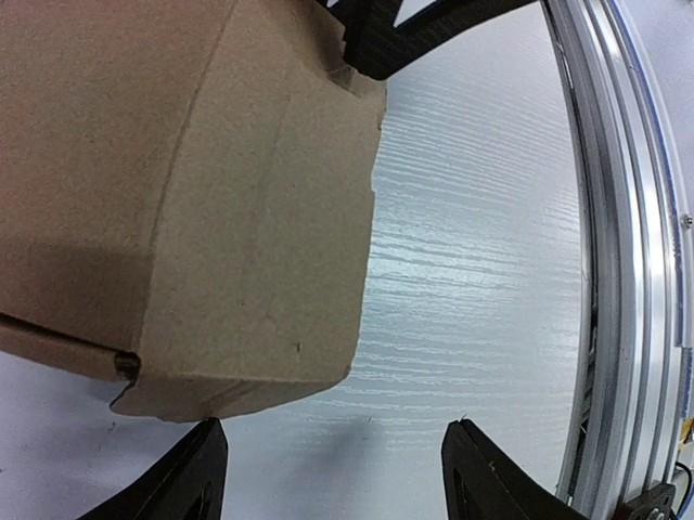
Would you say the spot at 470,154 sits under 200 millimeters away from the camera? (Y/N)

Y.

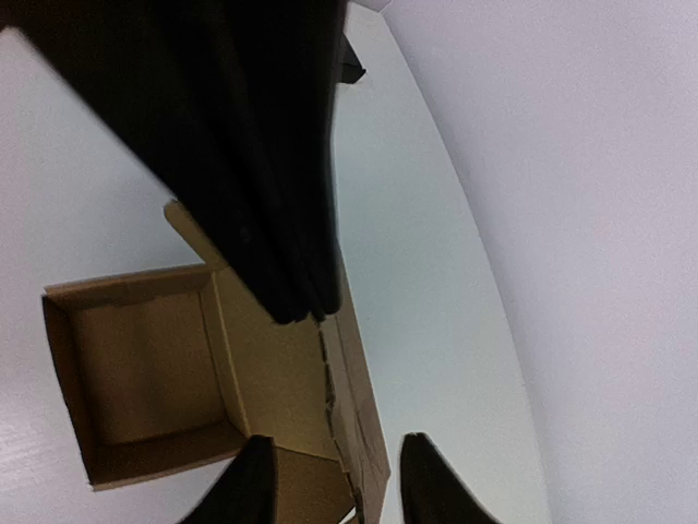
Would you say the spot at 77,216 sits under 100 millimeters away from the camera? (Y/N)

N.

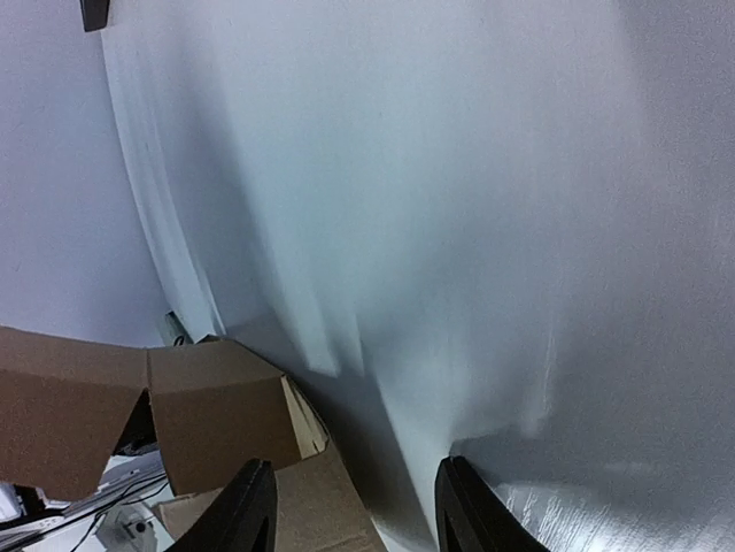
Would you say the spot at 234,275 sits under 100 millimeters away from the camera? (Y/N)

N.

